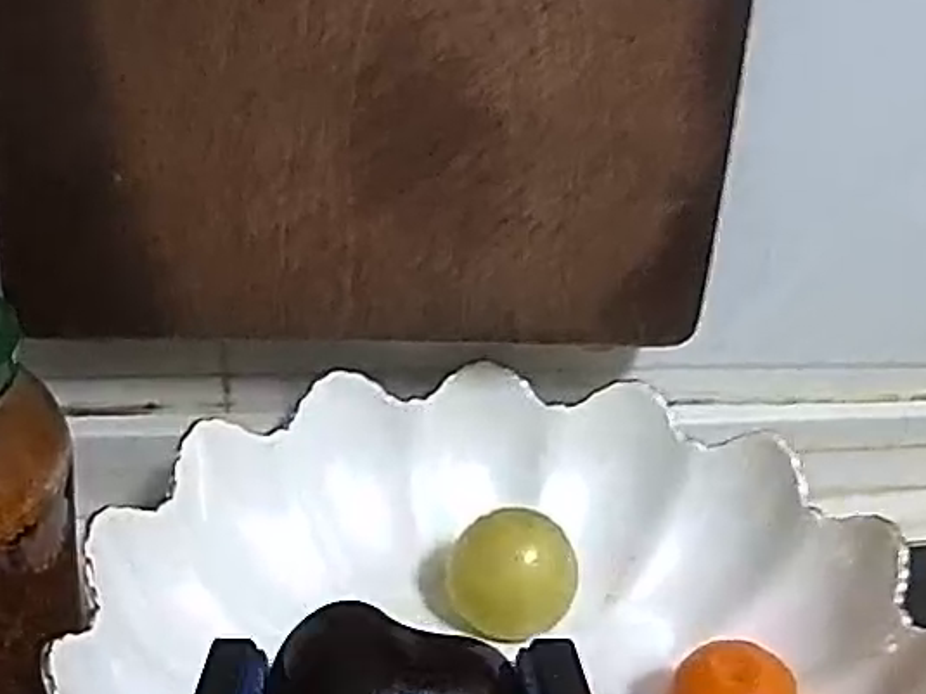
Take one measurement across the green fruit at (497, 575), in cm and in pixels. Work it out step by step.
Actual size: about 5.1 cm
Edge pixels: (438, 575), (578, 575)
Apparent size = 578 - 438 = 140 px
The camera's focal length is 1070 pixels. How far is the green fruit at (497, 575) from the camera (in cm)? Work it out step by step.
Distance from the camera = focal length * actual size / apparent size = 1070 * 5.1 / 140 = 39.0 cm
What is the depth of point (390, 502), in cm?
42.1
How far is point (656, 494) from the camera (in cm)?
41.9
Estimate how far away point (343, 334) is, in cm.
39.8
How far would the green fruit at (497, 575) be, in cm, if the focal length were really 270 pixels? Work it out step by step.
Distance from the camera = focal length * actual size / apparent size = 270 * 5.1 / 140 = 9.8 cm
